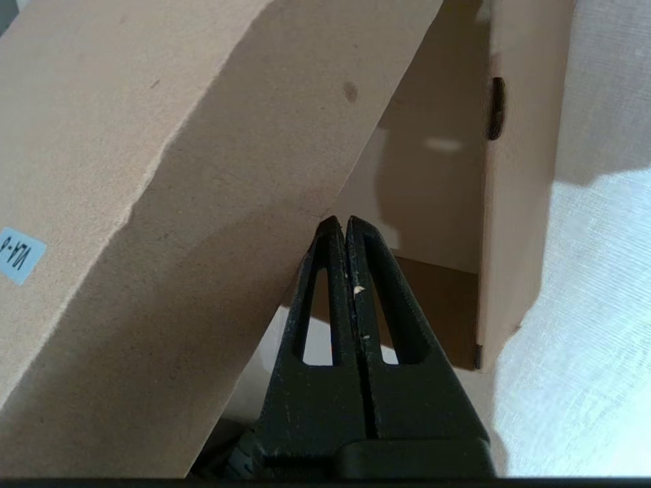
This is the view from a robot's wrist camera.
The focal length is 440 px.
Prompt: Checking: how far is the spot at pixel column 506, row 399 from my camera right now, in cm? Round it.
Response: ~42 cm

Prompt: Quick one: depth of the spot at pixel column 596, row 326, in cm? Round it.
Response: ~34 cm

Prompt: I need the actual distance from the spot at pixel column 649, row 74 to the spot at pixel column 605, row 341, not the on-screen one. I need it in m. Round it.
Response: ~0.20 m

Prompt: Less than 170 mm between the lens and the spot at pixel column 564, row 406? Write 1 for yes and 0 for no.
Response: 0

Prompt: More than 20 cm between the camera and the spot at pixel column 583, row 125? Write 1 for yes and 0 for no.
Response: 1

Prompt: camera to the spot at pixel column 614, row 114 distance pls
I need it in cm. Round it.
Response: ~29 cm

